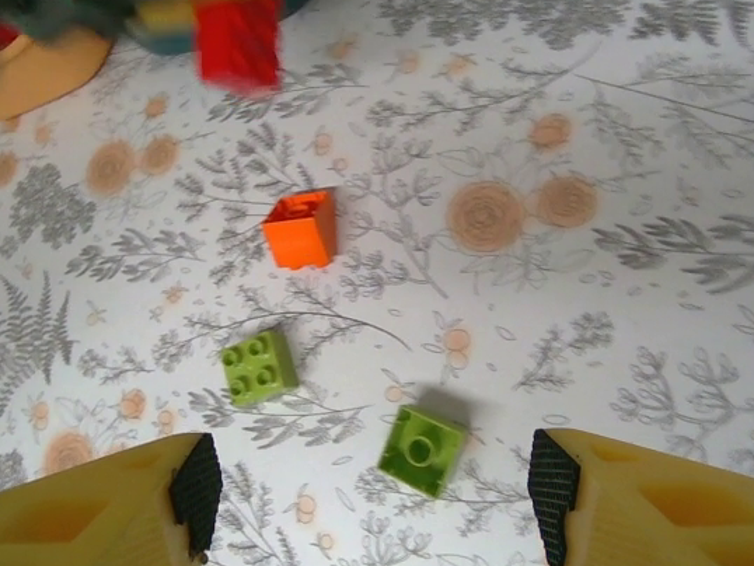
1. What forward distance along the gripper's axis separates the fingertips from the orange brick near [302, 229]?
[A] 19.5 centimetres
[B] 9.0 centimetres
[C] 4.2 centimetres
A
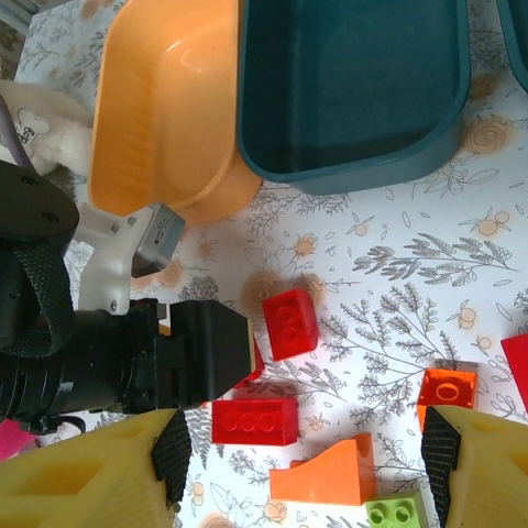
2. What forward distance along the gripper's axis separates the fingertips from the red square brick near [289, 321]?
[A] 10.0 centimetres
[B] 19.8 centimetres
B
